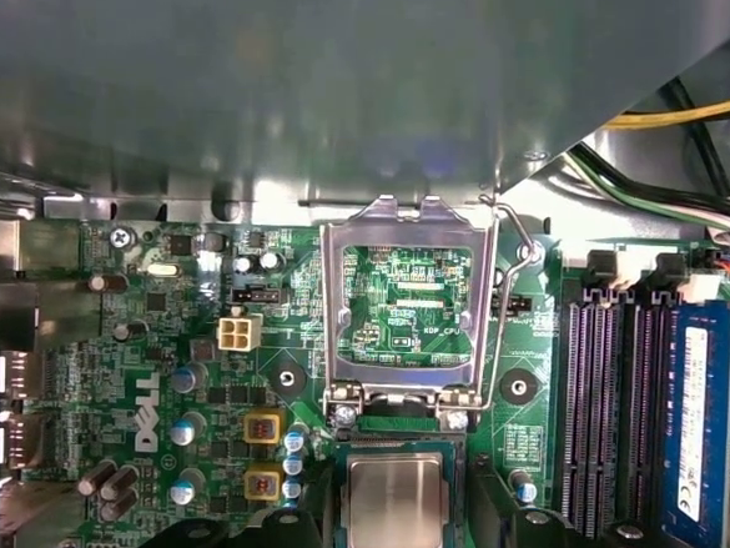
* **camera proximity the green motherboard located at 165,355 vs the memory stick located at 721,416:** The memory stick.
* **the green motherboard located at 165,355 to the memory stick located at 721,416 straight line:** 16.4 centimetres.
* **camera depth of the small square cpu located at 397,504:** 15.1 centimetres.
* **the white printed label located at 694,416 range from camera:** 13.5 centimetres.
* **depth of the spot at pixel 200,362:** 16.2 centimetres.
* **depth reading for the spot at pixel 176,393:** 16.3 centimetres.
* **estimated depth of the spot at pixel 313,526:** 10.5 centimetres.
